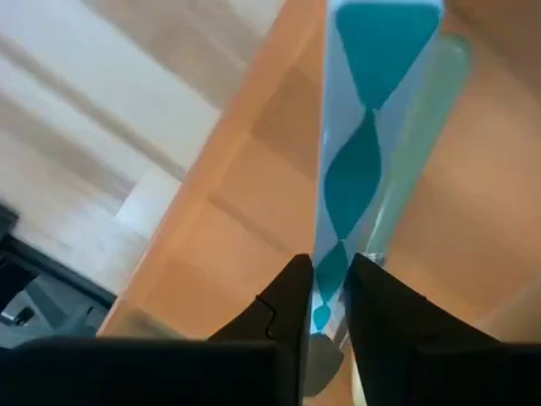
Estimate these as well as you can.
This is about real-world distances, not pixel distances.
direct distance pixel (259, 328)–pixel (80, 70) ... 0.16 meters
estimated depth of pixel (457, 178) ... 0.16 meters
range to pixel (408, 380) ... 0.06 meters
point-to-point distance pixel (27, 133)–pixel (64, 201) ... 0.04 meters
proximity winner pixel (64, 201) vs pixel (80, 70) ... Pixel (80, 70)
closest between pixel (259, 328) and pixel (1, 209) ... Pixel (259, 328)
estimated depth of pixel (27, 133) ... 0.19 meters
